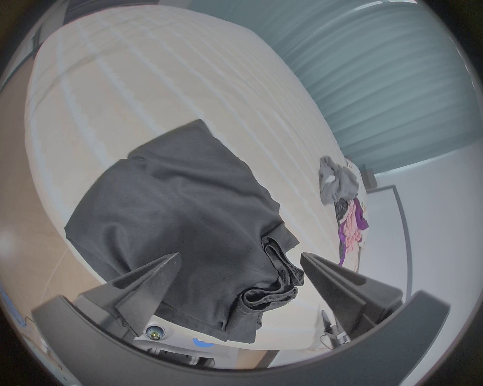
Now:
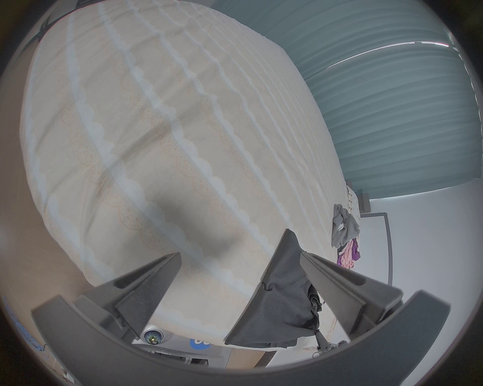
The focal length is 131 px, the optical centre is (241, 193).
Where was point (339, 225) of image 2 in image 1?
[329, 176]
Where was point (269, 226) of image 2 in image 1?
[159, 107]
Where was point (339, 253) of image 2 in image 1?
[339, 221]
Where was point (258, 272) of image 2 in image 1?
[127, 148]
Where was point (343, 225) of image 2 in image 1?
[334, 177]
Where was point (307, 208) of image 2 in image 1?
[249, 122]
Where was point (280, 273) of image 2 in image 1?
[160, 155]
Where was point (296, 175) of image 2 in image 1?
[227, 88]
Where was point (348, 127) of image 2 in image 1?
[336, 97]
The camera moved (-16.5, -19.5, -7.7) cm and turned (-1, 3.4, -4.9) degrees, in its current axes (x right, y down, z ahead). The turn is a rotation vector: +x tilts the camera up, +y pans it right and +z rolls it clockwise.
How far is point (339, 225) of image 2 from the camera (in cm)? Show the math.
In image 1: (329, 176)
Lens distortion: too large to triangulate
Depth by eye ≈ 51.9 cm
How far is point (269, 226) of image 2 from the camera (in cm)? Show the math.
In image 1: (159, 107)
Lens distortion: too large to triangulate
Depth by eye ≈ 21.9 cm
